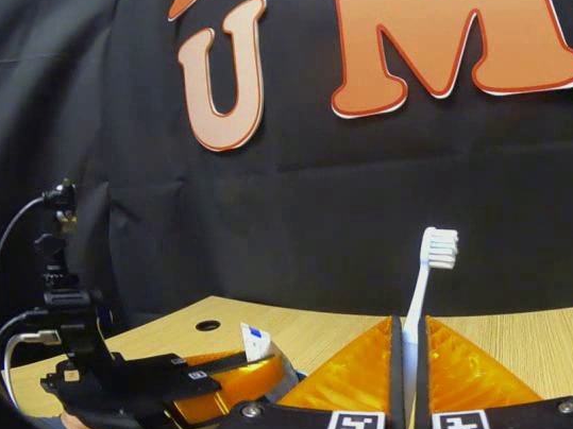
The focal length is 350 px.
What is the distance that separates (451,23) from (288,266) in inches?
21.40

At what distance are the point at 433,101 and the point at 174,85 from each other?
59.7cm

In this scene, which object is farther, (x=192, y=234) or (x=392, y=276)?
(x=192, y=234)

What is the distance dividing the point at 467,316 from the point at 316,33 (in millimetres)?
576

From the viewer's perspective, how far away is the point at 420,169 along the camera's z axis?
0.436 m

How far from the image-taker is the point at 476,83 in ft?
1.126

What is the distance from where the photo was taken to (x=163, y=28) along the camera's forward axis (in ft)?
2.366

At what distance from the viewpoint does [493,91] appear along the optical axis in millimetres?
333

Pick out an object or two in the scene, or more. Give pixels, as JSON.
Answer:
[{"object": "toothpaste", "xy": [255, 342]}, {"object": "toothbrush", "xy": [424, 289]}]

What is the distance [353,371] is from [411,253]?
1.378ft

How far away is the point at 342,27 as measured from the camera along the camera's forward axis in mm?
432

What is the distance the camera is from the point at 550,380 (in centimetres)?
25.9

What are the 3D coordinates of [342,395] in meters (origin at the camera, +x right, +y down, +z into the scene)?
(0.012, 0.064, 0.091)

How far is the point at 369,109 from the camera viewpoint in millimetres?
449

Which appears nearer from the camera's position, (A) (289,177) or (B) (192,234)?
(A) (289,177)

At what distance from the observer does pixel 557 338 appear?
12.60 inches

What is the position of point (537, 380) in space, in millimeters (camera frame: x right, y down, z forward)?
(259, 238, 271)

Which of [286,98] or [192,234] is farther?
[192,234]
